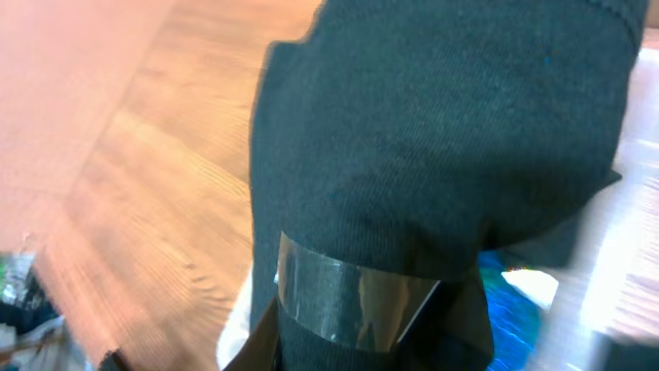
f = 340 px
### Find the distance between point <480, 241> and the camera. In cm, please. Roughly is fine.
9 centimeters.

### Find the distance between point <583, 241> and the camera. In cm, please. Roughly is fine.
34 centimeters.

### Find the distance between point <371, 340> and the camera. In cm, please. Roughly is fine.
6 centimeters.

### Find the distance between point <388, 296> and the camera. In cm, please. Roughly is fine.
7 centimeters.

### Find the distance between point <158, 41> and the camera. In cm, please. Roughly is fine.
81 centimeters.

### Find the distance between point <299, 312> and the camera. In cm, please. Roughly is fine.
7 centimeters.

